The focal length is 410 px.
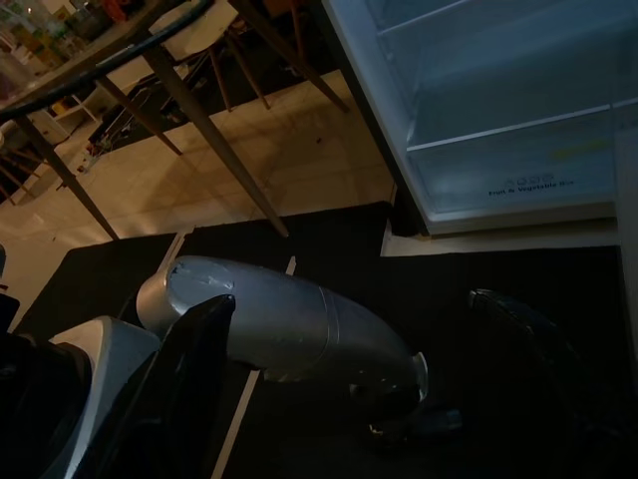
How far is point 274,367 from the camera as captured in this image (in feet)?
1.240

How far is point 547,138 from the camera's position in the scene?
0.753 m

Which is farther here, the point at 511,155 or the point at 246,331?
the point at 511,155

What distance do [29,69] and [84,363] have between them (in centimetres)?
129.9

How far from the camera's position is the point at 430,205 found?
963mm

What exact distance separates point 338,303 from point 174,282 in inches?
6.85

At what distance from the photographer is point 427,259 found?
986 mm

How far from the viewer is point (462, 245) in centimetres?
96.5

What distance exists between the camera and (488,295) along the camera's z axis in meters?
0.100

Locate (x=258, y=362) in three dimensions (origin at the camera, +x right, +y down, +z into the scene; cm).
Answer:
(-5.4, 11.6, 36.4)

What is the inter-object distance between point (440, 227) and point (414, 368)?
523 millimetres

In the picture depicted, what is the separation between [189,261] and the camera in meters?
0.335

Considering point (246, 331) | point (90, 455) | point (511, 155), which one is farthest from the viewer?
point (511, 155)

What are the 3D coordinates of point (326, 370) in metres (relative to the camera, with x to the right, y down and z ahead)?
(0.009, 0.140, 0.413)

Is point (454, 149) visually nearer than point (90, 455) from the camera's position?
No

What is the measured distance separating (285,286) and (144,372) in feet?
0.992

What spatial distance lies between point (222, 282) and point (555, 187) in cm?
75.7

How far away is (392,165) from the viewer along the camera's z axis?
877mm

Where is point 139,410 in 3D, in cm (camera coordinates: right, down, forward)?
(-3.1, 3.0, 6.8)

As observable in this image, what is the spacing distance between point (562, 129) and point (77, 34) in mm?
1192

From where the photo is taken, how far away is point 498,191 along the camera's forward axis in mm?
875

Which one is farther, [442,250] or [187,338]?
[442,250]

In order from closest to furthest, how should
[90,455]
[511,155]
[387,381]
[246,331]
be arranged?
1. [90,455]
2. [246,331]
3. [387,381]
4. [511,155]
